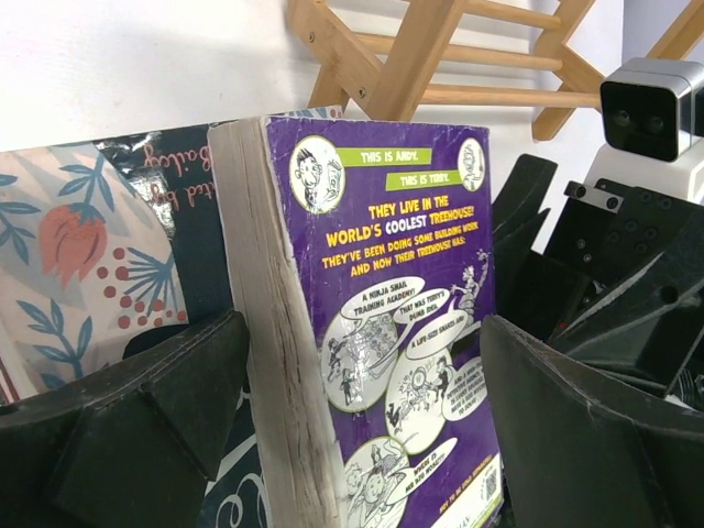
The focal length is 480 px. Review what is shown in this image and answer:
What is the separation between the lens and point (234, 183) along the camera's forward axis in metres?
0.138

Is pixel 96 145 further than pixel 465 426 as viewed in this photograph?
No

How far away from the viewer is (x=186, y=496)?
0.105 metres

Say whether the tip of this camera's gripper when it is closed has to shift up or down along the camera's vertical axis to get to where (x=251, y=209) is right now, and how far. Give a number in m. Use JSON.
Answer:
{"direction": "up", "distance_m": 0.034}

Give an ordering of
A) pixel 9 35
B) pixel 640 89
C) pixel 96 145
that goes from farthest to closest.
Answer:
pixel 9 35 → pixel 640 89 → pixel 96 145

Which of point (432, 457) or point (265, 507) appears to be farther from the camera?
point (432, 457)

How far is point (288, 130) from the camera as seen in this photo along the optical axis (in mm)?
133

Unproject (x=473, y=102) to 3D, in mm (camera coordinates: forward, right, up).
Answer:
(378, 98, 129)

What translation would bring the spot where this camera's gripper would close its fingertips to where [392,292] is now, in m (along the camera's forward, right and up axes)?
(0.016, 0.011, 0.009)

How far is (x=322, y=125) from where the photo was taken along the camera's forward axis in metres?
0.141

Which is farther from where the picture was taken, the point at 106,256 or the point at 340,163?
the point at 340,163

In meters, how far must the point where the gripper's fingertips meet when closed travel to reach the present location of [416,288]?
0.033

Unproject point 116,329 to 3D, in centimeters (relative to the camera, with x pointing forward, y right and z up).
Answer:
(12.6, -6.1, -1.7)

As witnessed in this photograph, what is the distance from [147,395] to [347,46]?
29.1cm

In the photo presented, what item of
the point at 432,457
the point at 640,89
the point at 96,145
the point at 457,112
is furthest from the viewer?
the point at 457,112

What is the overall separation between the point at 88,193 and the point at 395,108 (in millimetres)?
212

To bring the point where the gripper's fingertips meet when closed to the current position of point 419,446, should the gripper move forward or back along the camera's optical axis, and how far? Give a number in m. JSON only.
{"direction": "forward", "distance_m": 0.029}

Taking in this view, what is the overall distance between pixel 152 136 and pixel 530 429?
0.120m

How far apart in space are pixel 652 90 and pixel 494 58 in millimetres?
300

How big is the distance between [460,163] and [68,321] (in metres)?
0.145

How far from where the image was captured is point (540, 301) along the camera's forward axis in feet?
0.840

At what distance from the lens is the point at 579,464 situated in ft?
0.234

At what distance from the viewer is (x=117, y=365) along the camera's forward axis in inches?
3.98

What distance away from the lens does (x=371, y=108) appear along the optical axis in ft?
1.022

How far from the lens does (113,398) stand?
8.2 centimetres

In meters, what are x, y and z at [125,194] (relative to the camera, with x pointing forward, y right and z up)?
(0.128, -0.059, 0.018)

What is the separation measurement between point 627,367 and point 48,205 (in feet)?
0.714
